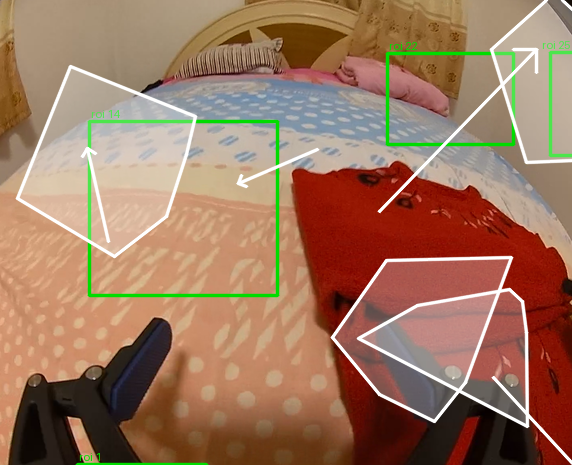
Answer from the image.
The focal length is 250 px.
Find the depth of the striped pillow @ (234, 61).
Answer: ~43.8 inches
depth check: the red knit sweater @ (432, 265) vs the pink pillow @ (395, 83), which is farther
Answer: the pink pillow
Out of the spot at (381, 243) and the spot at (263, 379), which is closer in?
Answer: the spot at (263, 379)
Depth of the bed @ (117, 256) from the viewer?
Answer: ~6.8 inches
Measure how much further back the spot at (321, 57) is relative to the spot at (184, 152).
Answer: ~38.4 inches
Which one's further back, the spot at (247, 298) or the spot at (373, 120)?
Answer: the spot at (373, 120)
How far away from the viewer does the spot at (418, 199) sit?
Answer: ~10.4 inches
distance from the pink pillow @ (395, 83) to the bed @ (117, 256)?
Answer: ~49.8 inches
